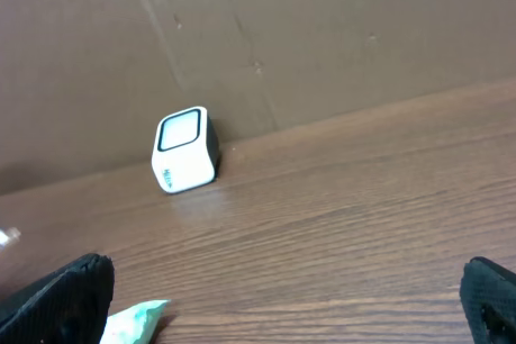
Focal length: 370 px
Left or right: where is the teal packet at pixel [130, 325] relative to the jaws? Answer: left
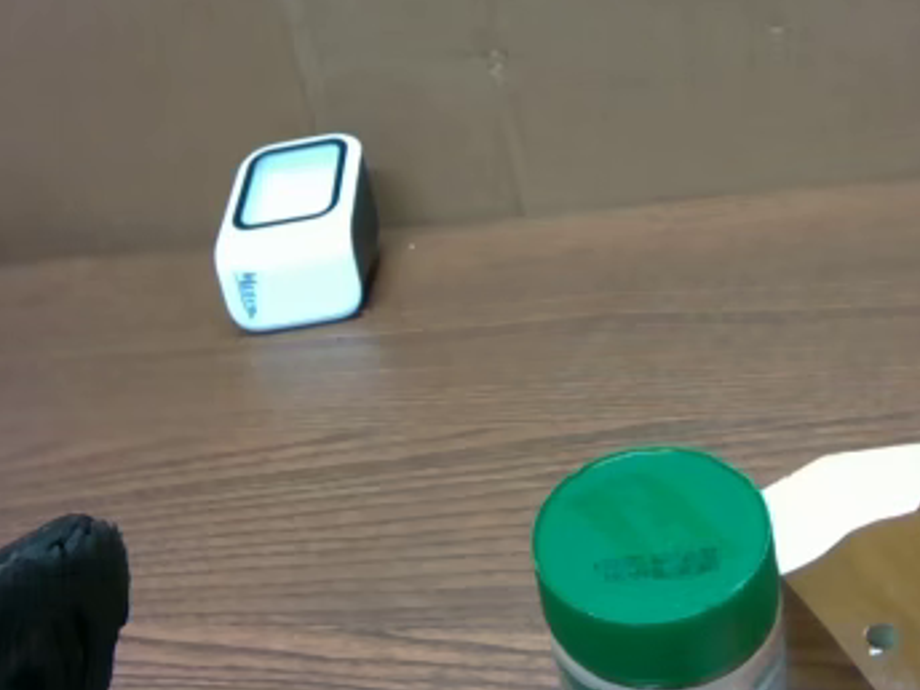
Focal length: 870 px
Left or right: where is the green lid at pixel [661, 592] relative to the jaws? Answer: right
